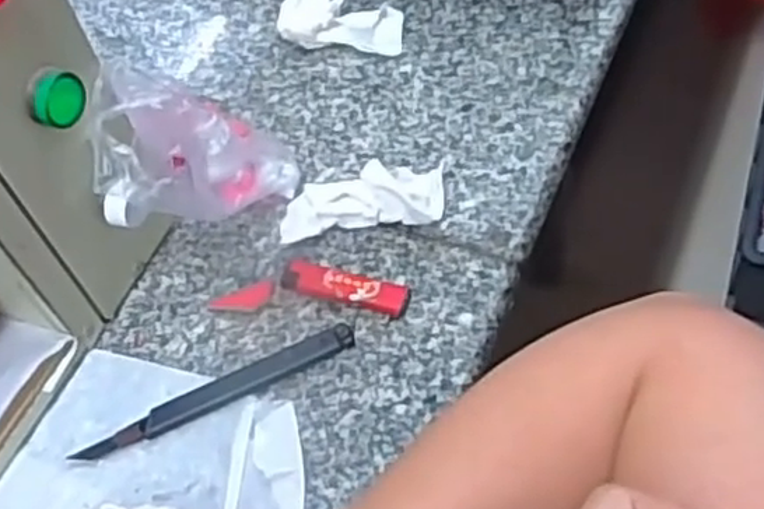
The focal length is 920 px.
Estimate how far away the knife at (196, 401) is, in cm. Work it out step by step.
Edges: (70, 461), (354, 333)
Physical size across the view: about 16.8 cm
Apparent size = sqrt((354 - 70)^2 + (461 - 333)^2) = 312 px
Distance from the camera = focal length * physical size / apparent size = 920 * 16.8 / 312 = 49.5 cm
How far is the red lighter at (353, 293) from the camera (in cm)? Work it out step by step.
Edges: (283, 272), (408, 306)
Physical size across the view: about 7.3 cm
Apparent size = sqrt((408 - 283)^2 + (306 - 272)^2) = 130 px
Distance from the camera = focal length * physical size / apparent size = 920 * 7.3 / 130 = 51.7 cm
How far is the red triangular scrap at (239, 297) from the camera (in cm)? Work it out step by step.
Edges: (213, 311), (275, 284)
Physical size across the view: about 3.9 cm
Apparent size = sqrt((275 - 213)^2 + (311 - 284)^2) = 68 px
Distance from the camera = focal length * physical size / apparent size = 920 * 3.9 / 68 = 52.8 cm
